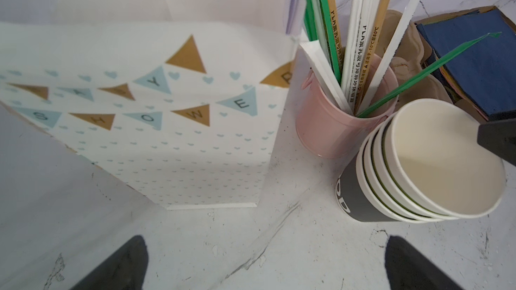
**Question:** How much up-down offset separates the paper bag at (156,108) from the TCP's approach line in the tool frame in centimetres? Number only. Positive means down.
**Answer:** -4.8

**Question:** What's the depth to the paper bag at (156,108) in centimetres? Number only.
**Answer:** 9.5

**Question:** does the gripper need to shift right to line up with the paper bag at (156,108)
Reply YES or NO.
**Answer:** NO.

